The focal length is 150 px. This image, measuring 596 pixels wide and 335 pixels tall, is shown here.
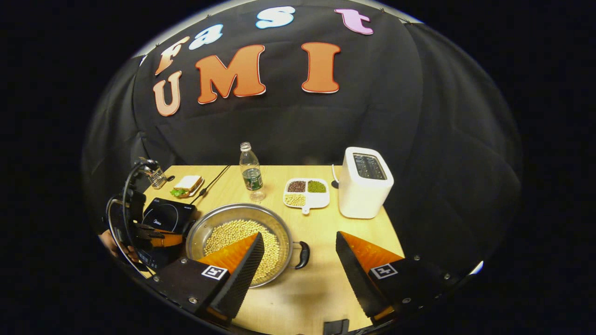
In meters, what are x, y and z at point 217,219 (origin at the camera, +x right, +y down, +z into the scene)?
(-0.243, 0.166, 0.375)

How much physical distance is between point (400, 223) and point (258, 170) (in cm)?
99.0

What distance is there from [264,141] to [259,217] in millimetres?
512

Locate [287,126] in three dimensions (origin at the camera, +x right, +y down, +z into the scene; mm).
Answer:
(-61, -256, 735)

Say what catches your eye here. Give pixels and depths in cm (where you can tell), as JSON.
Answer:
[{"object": "cooktop", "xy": [167, 215]}, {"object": "white toaster", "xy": [365, 181], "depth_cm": 35.2}, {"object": "pot", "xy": [205, 230], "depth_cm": 33.6}]

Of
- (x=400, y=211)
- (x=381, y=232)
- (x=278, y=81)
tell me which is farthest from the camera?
(x=400, y=211)

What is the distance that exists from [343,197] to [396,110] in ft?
2.101

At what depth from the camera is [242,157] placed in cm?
43.5

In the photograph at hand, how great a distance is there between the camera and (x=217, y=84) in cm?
55.0

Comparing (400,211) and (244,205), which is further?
(400,211)

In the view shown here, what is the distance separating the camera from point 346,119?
70.5 centimetres

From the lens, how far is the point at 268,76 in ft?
1.826

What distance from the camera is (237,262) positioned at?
84 millimetres

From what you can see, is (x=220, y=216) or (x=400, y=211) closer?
(x=220, y=216)

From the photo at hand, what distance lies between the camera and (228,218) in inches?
15.62

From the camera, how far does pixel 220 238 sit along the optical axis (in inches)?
13.37

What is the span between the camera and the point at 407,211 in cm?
75.8

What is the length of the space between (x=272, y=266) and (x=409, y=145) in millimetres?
959
